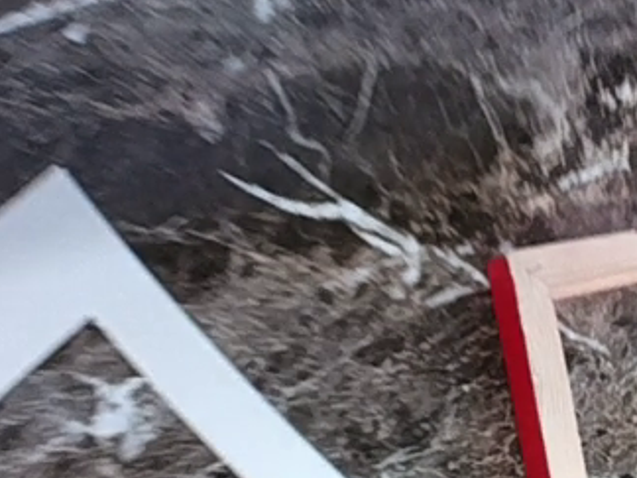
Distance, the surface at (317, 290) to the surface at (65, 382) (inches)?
3.8 inches

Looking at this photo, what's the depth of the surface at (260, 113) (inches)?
10.1 inches

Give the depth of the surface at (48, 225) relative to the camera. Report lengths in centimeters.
23.2 centimeters

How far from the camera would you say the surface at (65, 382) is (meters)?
0.221 meters

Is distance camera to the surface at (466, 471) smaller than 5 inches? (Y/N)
N

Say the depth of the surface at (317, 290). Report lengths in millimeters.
246 millimeters

